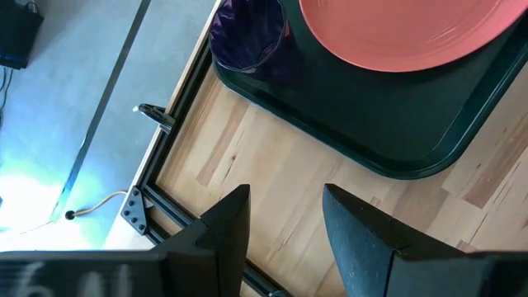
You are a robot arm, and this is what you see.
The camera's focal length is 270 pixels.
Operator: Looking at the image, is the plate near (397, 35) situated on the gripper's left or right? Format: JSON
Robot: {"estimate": "right"}
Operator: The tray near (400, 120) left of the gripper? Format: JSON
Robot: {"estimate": false}
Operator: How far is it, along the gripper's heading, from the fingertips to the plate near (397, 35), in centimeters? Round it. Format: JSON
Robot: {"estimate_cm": 25}
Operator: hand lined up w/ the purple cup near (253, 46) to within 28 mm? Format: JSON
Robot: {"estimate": false}
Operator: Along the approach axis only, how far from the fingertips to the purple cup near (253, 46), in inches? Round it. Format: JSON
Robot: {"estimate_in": 11}
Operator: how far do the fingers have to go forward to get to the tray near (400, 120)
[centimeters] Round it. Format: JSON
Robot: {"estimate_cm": 22}
